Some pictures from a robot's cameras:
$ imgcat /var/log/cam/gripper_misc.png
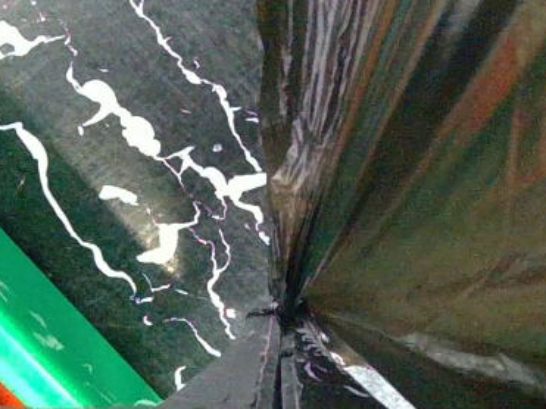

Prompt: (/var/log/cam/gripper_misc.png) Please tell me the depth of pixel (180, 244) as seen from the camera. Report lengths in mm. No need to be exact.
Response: 181

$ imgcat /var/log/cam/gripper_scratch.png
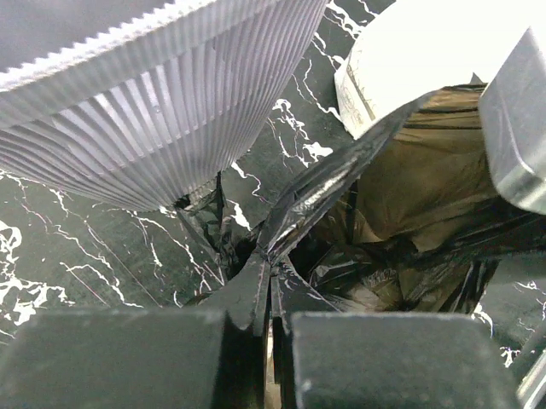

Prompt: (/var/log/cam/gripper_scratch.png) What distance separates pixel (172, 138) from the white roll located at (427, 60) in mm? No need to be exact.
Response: 297

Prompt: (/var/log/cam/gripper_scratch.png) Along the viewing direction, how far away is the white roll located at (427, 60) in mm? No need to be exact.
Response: 345

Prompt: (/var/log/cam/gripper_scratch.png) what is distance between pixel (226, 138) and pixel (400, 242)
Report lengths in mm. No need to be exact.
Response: 139

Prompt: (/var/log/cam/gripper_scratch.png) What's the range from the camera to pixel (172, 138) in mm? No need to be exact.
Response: 177

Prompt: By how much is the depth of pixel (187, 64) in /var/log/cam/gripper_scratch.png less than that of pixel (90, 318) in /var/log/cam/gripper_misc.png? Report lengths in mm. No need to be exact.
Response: 69

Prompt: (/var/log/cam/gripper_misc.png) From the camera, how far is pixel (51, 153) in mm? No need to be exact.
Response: 175

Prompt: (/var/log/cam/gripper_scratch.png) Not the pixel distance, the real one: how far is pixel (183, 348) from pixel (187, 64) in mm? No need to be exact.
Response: 105

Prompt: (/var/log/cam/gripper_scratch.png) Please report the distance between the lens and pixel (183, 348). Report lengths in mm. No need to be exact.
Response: 32

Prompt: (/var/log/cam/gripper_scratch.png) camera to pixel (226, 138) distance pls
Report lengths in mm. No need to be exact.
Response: 244

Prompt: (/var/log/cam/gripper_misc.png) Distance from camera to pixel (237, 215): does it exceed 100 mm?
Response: Yes.

